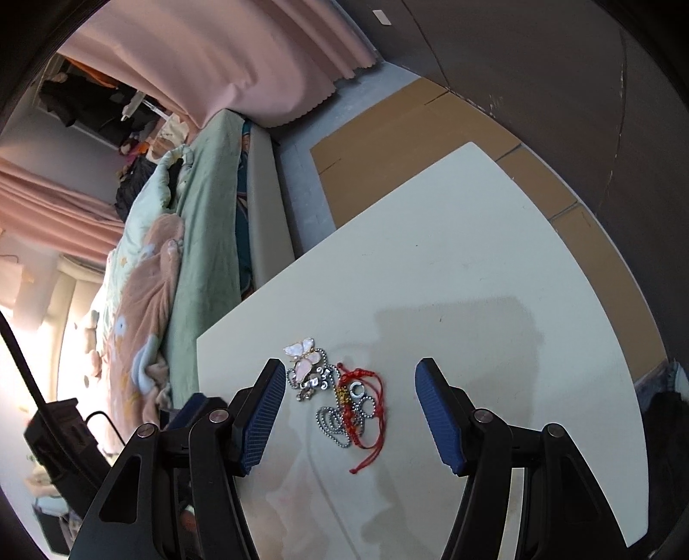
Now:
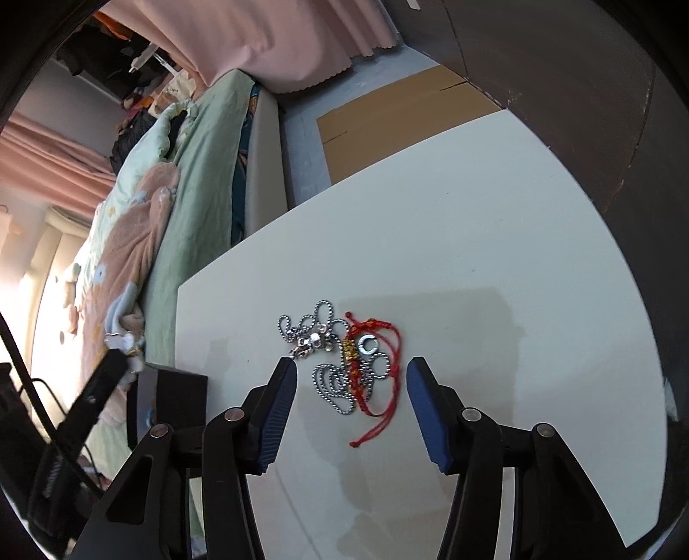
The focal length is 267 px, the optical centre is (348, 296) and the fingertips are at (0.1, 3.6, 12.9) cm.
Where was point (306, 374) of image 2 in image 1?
[310, 415]
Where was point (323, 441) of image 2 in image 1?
[328, 469]
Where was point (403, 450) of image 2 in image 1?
[393, 476]
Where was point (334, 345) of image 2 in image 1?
[331, 387]
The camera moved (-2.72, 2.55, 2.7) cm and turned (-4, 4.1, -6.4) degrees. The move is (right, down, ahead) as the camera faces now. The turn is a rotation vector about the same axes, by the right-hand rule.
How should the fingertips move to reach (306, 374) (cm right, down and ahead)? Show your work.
Match in image 1: (310, 415)
Lens distortion: too large to triangulate
Depth ≈ 18.7 cm
Right of the camera ≈ -3.1 cm
Down from the camera ≈ 5.7 cm
From the fingertips = (right, down, depth) − fingertips = (-3.1, 5.7, 18.7) − (0.1, 3.6, 12.9) = (-3.2, 2.1, 5.8) cm
Between the fingers? no
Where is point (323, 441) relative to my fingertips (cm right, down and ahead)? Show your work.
Match in image 1: (328, 469)
Lens distortion: too large to triangulate
Depth ≈ 16.6 cm
Right of the camera ≈ -1.8 cm
Down from the camera ≈ 10.1 cm
From the fingertips = (right, down, depth) − fingertips = (-1.8, 10.1, 16.6) − (0.1, 3.6, 12.9) = (-1.9, 6.5, 3.7) cm
Between the fingers? no
